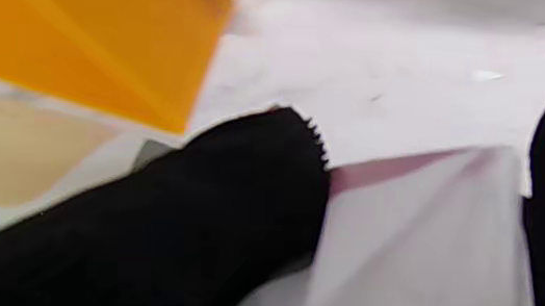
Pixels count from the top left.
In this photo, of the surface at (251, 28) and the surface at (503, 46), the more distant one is the surface at (251, 28).
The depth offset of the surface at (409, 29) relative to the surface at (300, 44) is -5.2cm.
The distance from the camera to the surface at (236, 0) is 25.4cm.
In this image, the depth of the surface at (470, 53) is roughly 20.9cm.
